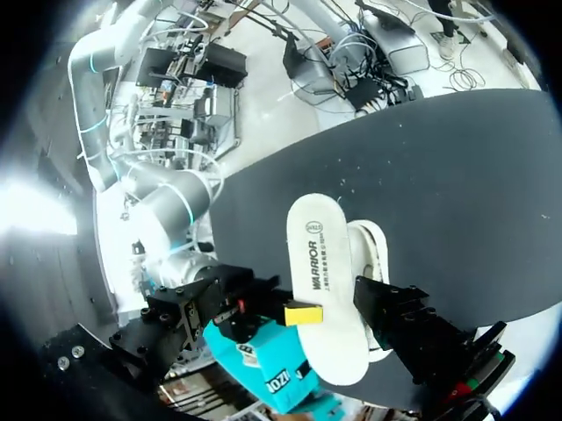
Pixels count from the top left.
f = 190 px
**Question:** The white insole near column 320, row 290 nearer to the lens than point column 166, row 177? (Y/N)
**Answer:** Y.

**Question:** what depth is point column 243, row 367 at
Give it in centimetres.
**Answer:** Around 48.1 cm.

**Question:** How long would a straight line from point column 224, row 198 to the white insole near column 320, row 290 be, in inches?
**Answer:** Around 19.5 in.

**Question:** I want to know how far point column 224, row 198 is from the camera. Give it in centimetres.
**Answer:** Around 58.8 cm.

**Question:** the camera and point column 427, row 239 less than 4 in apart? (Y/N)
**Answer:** N.

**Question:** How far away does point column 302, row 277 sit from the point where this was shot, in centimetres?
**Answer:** Around 18.6 cm.

